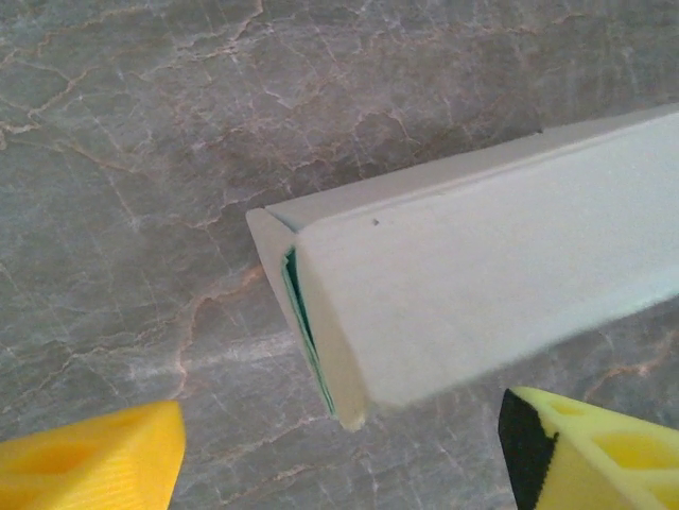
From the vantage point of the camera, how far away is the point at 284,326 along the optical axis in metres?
0.195

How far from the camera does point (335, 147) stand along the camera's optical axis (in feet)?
0.598

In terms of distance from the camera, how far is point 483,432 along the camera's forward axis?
0.799 ft

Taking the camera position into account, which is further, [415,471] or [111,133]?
[415,471]

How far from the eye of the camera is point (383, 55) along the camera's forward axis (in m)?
0.179

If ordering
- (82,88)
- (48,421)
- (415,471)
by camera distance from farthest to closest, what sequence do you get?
(415,471), (48,421), (82,88)

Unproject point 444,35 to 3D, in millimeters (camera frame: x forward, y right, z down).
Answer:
(184, 49, -98)

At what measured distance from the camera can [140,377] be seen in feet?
0.596

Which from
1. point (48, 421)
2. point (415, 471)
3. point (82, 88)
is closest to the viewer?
point (82, 88)

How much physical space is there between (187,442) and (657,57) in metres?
0.307

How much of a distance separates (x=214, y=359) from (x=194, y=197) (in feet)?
0.241

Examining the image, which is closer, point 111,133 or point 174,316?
point 111,133

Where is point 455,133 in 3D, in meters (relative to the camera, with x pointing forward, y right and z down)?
(0.196, 0.057, -0.058)

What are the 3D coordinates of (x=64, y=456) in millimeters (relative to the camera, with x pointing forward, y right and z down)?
(67, -44, 32)

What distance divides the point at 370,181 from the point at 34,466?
5.91 inches

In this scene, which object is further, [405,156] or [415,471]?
[415,471]

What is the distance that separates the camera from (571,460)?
0.062 meters

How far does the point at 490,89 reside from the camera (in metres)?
0.196

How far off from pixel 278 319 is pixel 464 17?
6.27 inches

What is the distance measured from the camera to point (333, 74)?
175mm

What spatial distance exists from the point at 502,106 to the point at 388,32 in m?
0.066

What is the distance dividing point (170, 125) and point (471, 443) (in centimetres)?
23.1

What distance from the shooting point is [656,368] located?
27.3 cm
